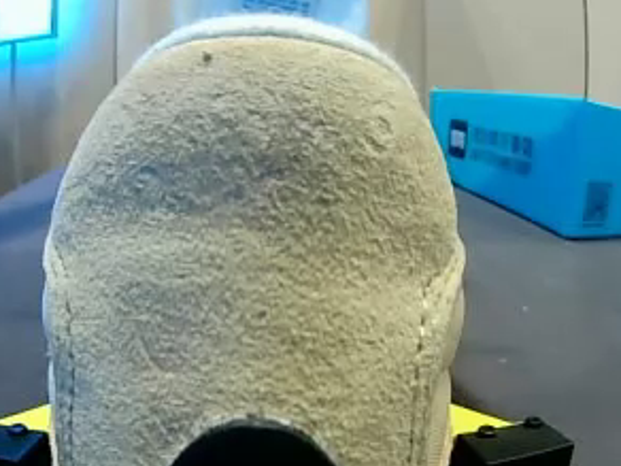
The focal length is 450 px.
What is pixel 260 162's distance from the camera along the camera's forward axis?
0.204ft

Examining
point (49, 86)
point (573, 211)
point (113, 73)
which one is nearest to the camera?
point (573, 211)

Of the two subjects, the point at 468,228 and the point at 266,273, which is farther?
the point at 468,228

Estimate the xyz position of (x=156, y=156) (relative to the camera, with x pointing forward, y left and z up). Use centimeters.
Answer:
(6.2, 2.2, 1.1)

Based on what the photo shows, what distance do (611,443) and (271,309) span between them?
0.172 meters

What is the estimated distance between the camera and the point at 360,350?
63 millimetres

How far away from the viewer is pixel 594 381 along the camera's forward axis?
0.599 feet

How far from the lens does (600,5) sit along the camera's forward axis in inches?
61.68

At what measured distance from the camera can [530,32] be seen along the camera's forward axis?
1.693 meters

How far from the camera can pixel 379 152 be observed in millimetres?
66

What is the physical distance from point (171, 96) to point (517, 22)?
6.893ft

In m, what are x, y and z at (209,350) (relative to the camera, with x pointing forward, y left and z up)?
(0.059, 0.014, -0.016)

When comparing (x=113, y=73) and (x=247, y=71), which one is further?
(x=113, y=73)

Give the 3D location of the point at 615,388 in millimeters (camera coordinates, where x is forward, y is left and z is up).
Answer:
(175, -154, -75)

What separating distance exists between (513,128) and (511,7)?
1616 mm

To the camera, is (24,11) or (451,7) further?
(451,7)

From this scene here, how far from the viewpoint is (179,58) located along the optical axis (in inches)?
2.50

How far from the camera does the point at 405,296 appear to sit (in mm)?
67

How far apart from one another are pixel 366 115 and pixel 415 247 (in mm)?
22

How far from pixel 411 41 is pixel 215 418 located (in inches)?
78.57

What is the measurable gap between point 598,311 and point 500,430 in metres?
0.231

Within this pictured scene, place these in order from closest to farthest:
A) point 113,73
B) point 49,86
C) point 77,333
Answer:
point 77,333
point 49,86
point 113,73

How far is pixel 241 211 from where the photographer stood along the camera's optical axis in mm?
62
